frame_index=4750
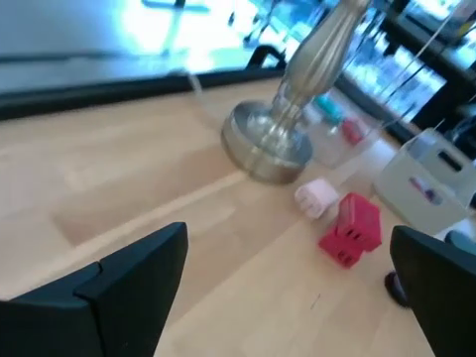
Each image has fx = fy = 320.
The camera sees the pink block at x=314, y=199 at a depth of 39 cm.
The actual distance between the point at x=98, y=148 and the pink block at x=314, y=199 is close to 25 cm.
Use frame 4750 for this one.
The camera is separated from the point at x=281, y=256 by 34 cm.
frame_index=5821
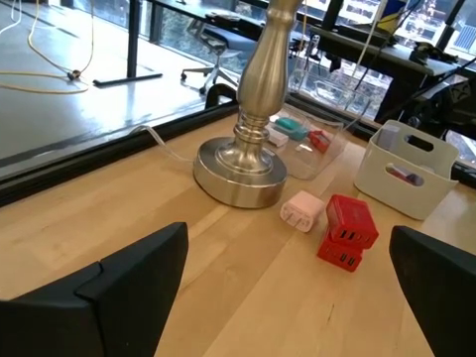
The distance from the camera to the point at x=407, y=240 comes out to 9 cm.
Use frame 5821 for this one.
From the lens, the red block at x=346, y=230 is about 34 cm away.
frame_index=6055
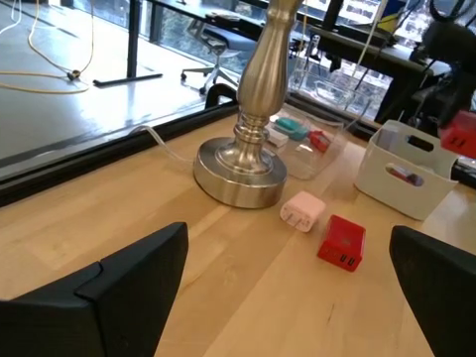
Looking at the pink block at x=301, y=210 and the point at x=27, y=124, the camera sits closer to the pink block at x=301, y=210.
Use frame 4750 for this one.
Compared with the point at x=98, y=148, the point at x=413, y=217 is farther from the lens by 14 cm.
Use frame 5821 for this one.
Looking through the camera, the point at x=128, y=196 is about 38 cm away.
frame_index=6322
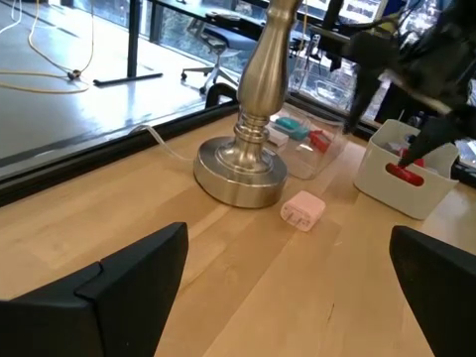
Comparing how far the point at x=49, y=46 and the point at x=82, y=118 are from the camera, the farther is the point at x=49, y=46.
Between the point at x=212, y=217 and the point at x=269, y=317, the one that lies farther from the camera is the point at x=212, y=217.
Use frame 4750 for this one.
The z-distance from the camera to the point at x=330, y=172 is 50 cm.
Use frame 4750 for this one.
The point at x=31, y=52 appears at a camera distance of 176 cm.
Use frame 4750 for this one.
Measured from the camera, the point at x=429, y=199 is 45 cm away.
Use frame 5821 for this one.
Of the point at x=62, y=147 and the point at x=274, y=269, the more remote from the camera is the point at x=62, y=147.
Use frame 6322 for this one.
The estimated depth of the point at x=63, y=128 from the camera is 216 cm.
